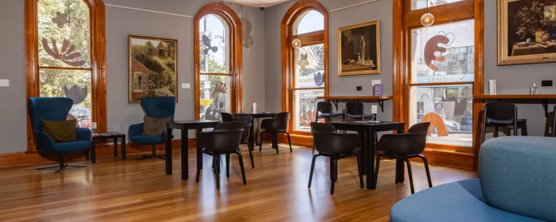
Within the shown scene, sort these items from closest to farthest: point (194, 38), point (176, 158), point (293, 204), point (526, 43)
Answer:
1. point (293, 204)
2. point (526, 43)
3. point (176, 158)
4. point (194, 38)

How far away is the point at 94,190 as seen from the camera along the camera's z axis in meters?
4.70

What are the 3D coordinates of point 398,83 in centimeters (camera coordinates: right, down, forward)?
(203, -46, 704)

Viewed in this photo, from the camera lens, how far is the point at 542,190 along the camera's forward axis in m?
1.40

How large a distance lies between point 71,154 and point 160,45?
2.53 metres

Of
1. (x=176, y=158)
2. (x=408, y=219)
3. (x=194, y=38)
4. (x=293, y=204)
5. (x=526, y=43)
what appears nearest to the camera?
(x=408, y=219)

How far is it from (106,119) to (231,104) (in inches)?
109

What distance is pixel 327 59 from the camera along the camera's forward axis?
326 inches

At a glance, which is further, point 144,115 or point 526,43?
point 144,115

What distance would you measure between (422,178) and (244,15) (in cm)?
572

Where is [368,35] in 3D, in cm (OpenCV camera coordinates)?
(162, -134, 746)

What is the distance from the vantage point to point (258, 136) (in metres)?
8.34

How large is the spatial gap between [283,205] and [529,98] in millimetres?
3747

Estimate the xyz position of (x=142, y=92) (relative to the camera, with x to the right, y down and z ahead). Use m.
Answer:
(-2.52, -0.34, 7.80)

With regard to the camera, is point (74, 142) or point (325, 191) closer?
point (325, 191)

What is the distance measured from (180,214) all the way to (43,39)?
485 centimetres

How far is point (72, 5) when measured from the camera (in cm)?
715

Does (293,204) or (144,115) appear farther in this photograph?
(144,115)

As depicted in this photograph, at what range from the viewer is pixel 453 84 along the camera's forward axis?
6.42 m

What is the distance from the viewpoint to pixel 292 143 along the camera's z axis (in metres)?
9.08

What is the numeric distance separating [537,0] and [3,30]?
766cm

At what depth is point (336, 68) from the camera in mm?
8141

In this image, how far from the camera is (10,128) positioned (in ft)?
21.5
